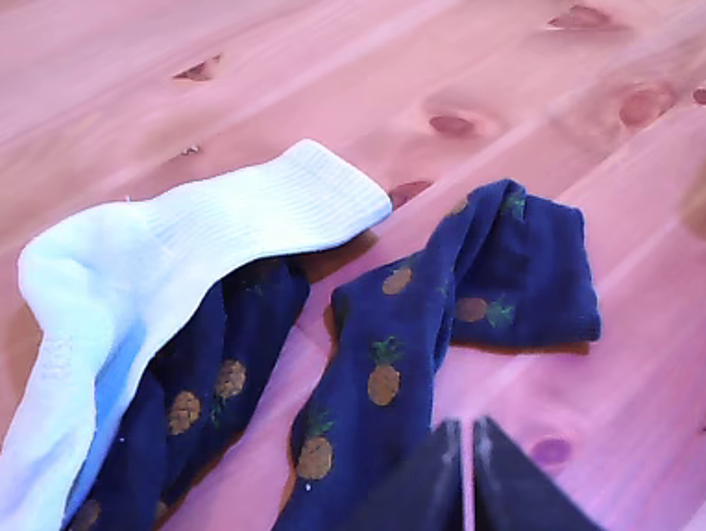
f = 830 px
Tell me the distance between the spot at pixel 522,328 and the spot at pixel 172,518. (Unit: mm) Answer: 155
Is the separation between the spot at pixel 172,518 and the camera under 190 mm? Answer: No.
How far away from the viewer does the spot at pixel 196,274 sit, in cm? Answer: 32.8
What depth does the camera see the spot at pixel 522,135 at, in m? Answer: 0.434
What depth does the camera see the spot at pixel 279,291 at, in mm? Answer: 340
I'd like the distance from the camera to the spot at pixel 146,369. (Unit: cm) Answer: 31.1
